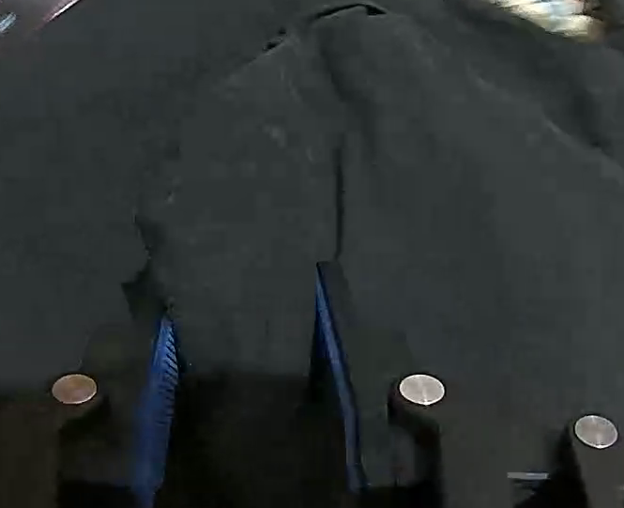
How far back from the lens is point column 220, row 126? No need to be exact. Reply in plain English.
Looks like 17 centimeters.

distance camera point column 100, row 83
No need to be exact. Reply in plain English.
Somewhere near 16 centimeters.

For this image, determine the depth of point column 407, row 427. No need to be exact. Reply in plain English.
Maybe 8 centimeters.

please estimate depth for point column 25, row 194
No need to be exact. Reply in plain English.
Around 14 centimeters.

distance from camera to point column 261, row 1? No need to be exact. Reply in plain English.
It's roughly 19 centimeters from the lens.

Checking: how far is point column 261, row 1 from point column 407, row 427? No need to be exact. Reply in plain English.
16 centimeters

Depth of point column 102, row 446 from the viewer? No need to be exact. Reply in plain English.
7 centimeters or so.

